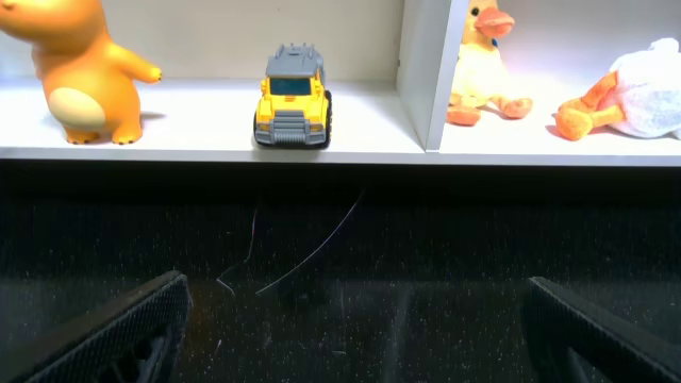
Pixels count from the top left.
What's the range from the camera to the yellow truck located at column 293, row 96? I need it in cm. That's 27.5 cm.
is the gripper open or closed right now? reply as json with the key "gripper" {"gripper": "open"}
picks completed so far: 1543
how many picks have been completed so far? 1543 picks
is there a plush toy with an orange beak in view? yes, there's one sitting on the right side.
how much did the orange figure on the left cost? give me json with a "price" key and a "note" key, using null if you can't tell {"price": null, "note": "can't tell the price from a photo"}
